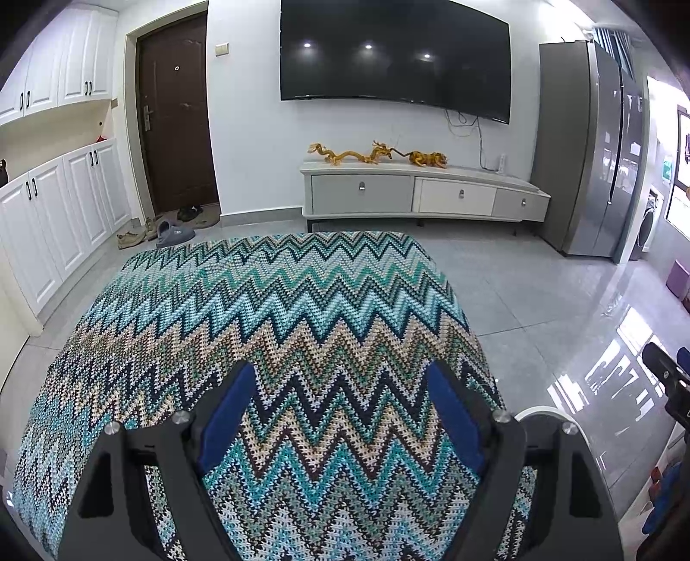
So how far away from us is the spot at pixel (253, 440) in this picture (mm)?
185 millimetres
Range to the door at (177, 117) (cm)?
161.9 centimetres
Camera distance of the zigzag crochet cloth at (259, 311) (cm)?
31.3 centimetres
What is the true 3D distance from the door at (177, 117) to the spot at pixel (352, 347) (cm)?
254.4 centimetres
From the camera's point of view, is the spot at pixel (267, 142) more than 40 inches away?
yes
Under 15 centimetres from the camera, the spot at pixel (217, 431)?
yes
